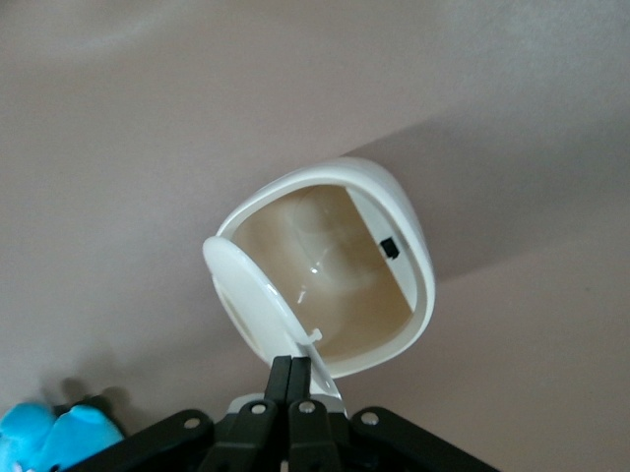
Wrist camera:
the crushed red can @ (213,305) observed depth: no crushed red can visible
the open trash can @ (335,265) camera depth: 358 millimeters
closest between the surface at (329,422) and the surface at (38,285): the surface at (329,422)
